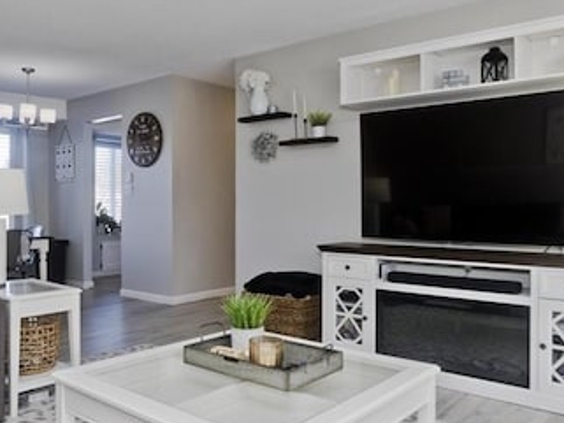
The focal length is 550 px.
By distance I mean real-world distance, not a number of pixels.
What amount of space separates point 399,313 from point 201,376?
1.81 metres

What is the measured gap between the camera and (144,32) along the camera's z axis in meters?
4.27

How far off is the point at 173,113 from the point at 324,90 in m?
1.96

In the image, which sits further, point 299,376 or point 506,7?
point 506,7

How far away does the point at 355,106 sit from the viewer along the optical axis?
4.11m

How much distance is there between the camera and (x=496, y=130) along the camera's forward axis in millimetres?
3523

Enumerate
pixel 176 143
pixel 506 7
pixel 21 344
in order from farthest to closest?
pixel 176 143, pixel 506 7, pixel 21 344

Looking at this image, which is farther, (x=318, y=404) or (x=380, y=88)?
(x=380, y=88)

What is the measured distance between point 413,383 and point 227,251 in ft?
15.2

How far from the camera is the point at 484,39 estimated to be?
11.3 feet

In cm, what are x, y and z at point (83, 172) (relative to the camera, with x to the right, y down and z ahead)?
(-251, -49, 678)

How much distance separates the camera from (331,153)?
174 inches

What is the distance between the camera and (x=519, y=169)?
3440mm

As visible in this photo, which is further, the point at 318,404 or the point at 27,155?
the point at 27,155

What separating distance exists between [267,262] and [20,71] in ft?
10.6

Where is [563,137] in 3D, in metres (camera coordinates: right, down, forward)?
(1.64, -0.44, 3.33)

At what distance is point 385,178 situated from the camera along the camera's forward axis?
13.2 feet

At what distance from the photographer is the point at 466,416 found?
2.87 m

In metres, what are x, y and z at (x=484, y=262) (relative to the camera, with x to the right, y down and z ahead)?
(1.10, 0.28, 3.10)

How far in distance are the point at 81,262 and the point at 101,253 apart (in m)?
1.01

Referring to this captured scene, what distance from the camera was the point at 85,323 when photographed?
189 inches

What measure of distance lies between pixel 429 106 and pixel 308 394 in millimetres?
2540

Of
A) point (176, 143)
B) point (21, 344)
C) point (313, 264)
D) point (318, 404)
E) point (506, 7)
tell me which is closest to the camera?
point (318, 404)
